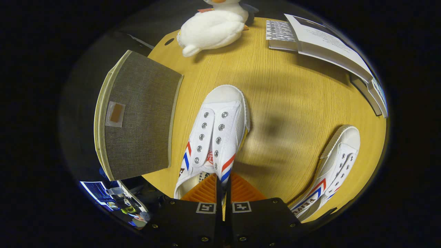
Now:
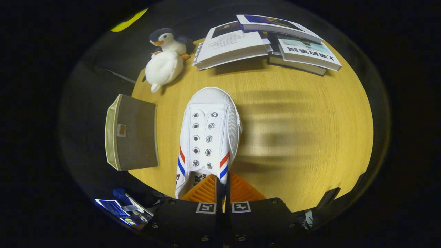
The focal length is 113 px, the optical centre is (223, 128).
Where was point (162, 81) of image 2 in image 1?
[206, 43]
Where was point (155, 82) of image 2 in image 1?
[194, 43]
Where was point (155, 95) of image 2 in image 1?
[184, 62]
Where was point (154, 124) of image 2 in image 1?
[173, 106]
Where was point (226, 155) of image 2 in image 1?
moved
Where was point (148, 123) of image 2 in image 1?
[164, 103]
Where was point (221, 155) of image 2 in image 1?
moved
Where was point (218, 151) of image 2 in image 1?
moved
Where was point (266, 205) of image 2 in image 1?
on the gripper
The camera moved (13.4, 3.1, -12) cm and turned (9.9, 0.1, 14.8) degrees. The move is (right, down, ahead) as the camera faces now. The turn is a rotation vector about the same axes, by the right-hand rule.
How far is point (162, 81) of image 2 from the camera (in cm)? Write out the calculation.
Match in image 1: (206, 43)
Lens distortion: too large to triangulate
Depth by eye ~ 32.0 cm
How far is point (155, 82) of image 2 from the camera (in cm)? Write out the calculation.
Match in image 1: (194, 43)
Lens distortion: too large to triangulate
Depth by eye ~ 32.2 cm
